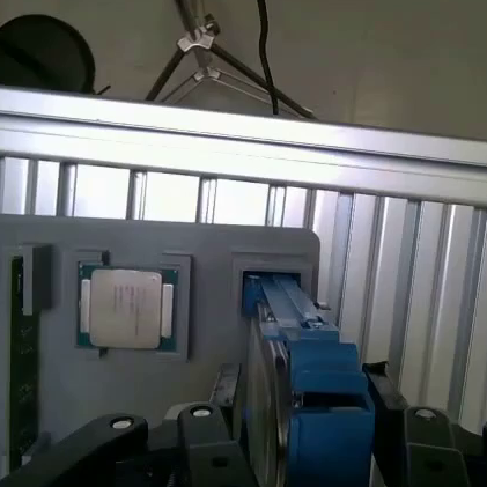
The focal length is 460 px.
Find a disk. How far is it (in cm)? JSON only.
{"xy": [304, 351], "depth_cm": 13.0}
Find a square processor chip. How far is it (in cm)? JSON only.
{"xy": [126, 307], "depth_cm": 24.1}
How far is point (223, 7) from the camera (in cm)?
102.8
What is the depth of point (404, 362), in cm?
27.0
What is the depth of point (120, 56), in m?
1.021
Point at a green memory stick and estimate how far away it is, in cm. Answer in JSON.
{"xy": [22, 361], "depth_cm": 24.1}
